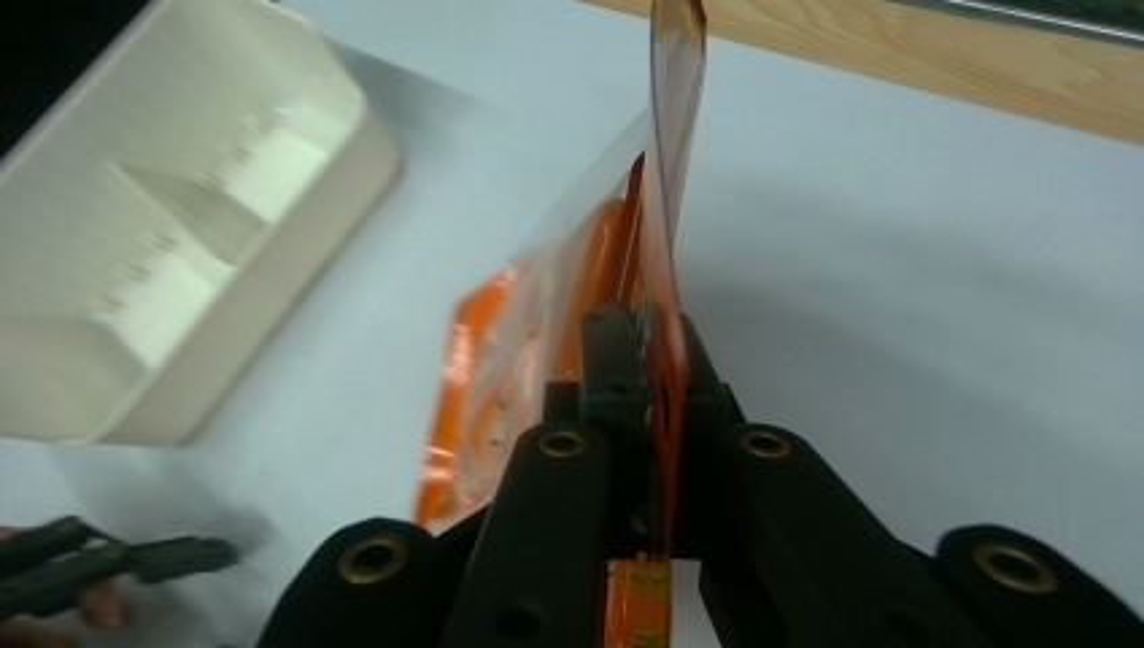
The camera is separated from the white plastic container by 0.352 m.
